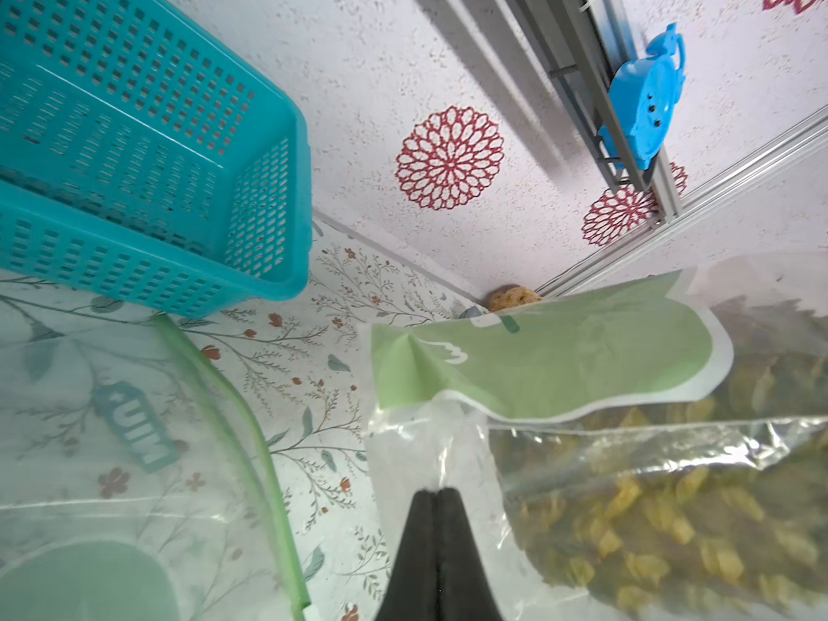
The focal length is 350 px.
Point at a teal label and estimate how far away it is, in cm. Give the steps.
Location: (122, 405)
Edge pixels: (109, 385), (161, 468)
Size in the image = √((161 - 109)² + (468 - 385)²) = 98 px
Real size ≈ 6.3 cm
Depth = focal length · real size / size in the image = 350 · 6.3 / 98 = 22.5 cm
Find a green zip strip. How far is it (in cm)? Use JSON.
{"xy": [266, 493], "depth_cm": 27.8}
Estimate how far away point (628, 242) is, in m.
0.80
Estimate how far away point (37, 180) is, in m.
0.26
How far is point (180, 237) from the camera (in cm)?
32.6
